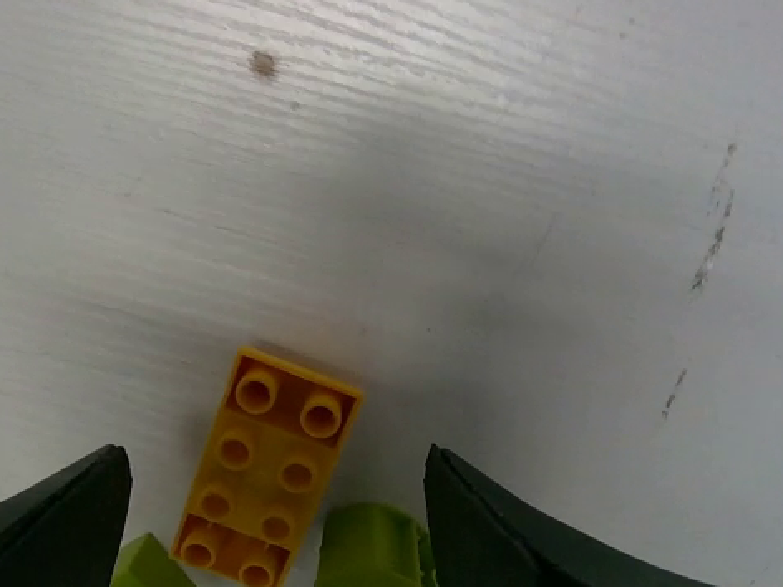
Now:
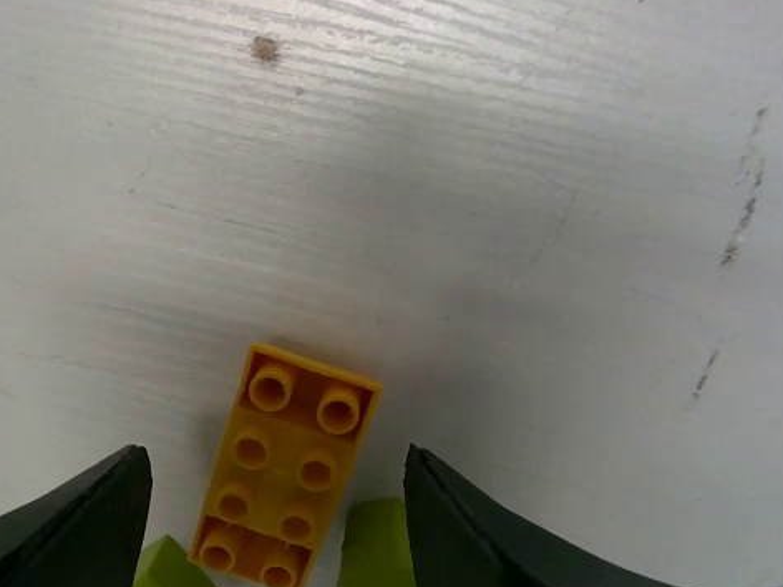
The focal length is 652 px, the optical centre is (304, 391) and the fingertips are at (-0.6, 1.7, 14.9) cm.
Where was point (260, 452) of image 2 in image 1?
[244, 454]
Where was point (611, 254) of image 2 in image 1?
[588, 275]
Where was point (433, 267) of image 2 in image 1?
[417, 280]
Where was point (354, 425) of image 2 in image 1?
[335, 430]
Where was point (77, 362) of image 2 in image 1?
[67, 359]
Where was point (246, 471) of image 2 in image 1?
[229, 472]
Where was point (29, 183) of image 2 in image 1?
[27, 182]
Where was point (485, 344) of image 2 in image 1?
[465, 356]
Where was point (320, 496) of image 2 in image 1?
[301, 498]
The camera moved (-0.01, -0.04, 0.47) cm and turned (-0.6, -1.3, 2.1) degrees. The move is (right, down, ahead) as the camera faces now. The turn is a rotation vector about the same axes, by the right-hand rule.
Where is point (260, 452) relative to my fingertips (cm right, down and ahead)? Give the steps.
Match in image 1: (244, 454)
Lens distortion: small
Without the rotation = (244, 454) rotated by (0.6, 1.3, -2.1) degrees = (261, 449)
Parallax in y = 449 - 452 = -3 px, too small to triangulate
Estimated depth: about 15.3 cm
Right of the camera = (x - centre x) * depth / focal length = (260 - 304) * 15.3 / 652 = -1.0 cm
Down from the camera = (y - centre y) * depth / focal length = (452 - 391) * 15.3 / 652 = 1.4 cm
From the fingertips = (right, down, depth) - fingertips = (-1.0, 1.4, 15.3) - (-0.6, 1.7, 14.9) = (-0.4, -0.3, 0.4) cm
Between the fingers? yes
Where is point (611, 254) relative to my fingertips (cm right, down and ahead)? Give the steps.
Match in image 1: (588, 275)
Lens distortion: small
Without the rotation = (588, 275) rotated by (0.6, 1.3, -2.1) degrees = (602, 256)
Parallax in x = 602 - 611 = -9 px, too small to triangulate
Estimated depth: about 14.8 cm
Right of the camera = (x - centre x) * depth / focal length = (611 - 304) * 14.8 / 652 = 7.0 cm
Down from the camera = (y - centre y) * depth / focal length = (254 - 391) * 14.8 / 652 = -3.1 cm
From the fingertips = (right, down, depth) - fingertips = (7.0, -3.1, 14.8) - (-0.6, 1.7, 14.9) = (7.6, -4.8, -0.1) cm
Between the fingers? no
